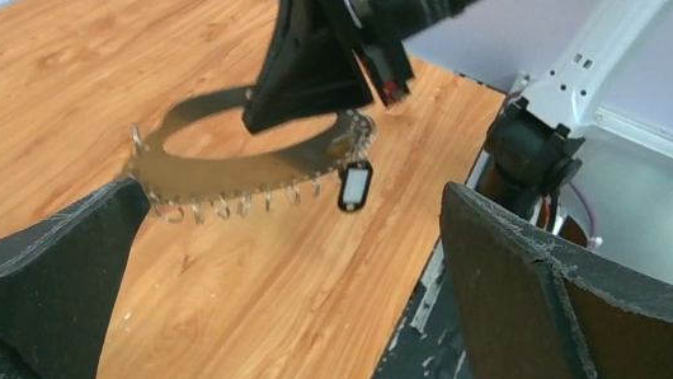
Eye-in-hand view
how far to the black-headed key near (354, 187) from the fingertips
0.237 m
